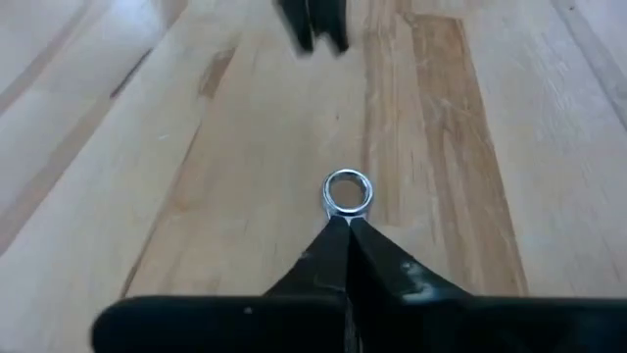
So how far away from us is the spot at pixel 546,313 in this picture?
a. 6.5cm
b. 1.8cm
c. 3.4cm
c
How far from the camera would you say the spot at pixel 352,232 is?
a. 5.2cm
b. 9.0cm
b
Work out whether the spot at pixel 321,235 or the spot at pixel 333,274 is the more distant one.
a. the spot at pixel 333,274
b. the spot at pixel 321,235
b
In this image, which is closer: the spot at pixel 341,243 or the spot at pixel 278,337?
a. the spot at pixel 341,243
b. the spot at pixel 278,337
b
Quick one: depth of the spot at pixel 324,277?
a. 3.7cm
b. 19.2cm
c. 6.4cm
d. 11.1cm
c
Distance, the spot at pixel 352,232 to the spot at pixel 278,337?
a. 5.7cm
b. 8.1cm
c. 2.8cm
d. 4.0cm
a
How much is the distance from the spot at pixel 546,313 to the spot at pixel 321,235?
a. 14.5cm
b. 9.3cm
c. 6.0cm
d. 22.5cm
c
